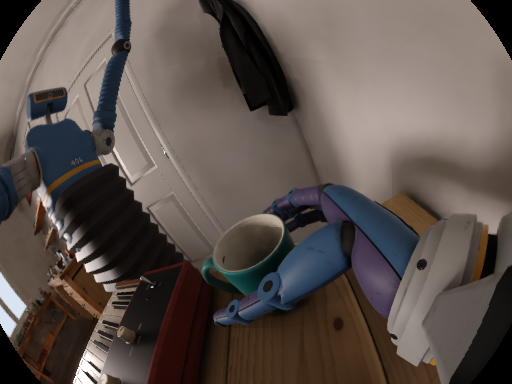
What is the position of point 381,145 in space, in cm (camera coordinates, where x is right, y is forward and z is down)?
(22.8, 25.0, -8.5)

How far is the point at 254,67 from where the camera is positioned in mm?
545

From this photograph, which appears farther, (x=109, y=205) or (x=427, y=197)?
(x=109, y=205)

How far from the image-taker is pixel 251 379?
0.332ft

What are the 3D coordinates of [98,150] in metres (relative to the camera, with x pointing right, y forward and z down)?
(-0.701, 0.531, -0.185)

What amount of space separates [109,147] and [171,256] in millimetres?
595

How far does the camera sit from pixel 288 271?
3.38 inches

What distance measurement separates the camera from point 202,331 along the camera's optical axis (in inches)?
6.53

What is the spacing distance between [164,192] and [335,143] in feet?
3.247

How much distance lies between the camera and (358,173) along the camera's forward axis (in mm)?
407

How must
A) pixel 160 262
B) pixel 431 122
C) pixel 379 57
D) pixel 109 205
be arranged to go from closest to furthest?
pixel 431 122 < pixel 379 57 < pixel 109 205 < pixel 160 262

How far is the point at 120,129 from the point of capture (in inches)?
32.10

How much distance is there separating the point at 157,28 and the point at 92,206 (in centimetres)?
99.3

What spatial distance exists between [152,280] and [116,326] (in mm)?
107

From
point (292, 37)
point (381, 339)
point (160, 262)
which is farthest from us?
point (160, 262)

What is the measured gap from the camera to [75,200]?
31.0 centimetres

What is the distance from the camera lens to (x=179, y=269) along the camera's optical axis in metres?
0.208

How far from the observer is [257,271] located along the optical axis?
126mm

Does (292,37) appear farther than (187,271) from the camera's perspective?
Yes

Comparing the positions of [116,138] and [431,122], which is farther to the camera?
[116,138]

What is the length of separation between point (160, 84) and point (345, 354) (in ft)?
3.702

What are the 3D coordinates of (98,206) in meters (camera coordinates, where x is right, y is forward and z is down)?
(-0.489, 0.381, 0.045)

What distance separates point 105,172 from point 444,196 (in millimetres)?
820
